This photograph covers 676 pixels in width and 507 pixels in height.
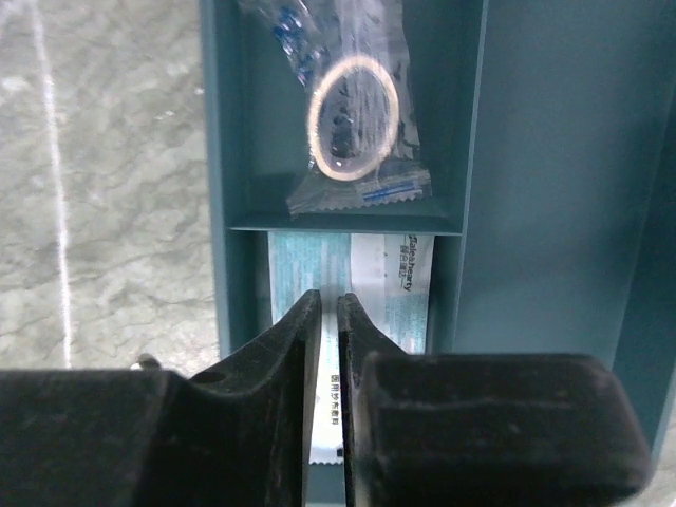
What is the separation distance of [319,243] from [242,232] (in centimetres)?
2.7

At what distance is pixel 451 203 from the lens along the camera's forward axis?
143 mm

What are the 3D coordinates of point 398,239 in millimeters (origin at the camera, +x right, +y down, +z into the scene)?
(19, -4, 147)

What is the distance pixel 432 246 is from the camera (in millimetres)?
148

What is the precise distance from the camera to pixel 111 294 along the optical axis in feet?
0.539

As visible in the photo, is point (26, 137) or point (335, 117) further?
point (26, 137)

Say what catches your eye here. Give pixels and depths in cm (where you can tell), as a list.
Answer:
- white-and-teal packet (393, 284): 15.2 cm
- ring-shaped roll (354, 121)

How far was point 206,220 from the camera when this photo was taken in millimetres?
156

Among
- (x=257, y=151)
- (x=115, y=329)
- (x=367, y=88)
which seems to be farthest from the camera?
(x=115, y=329)

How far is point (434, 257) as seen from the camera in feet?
0.504

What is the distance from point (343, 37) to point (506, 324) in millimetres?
119

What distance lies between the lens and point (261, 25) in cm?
13.3

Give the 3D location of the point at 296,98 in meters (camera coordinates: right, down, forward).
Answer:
(-0.017, -0.051, 0.140)

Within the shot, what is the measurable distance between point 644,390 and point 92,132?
0.227 m

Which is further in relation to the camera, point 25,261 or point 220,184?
point 25,261

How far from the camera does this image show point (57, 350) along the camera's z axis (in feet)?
0.563

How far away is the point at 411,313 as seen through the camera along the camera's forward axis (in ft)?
0.512

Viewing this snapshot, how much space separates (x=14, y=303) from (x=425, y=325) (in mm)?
165
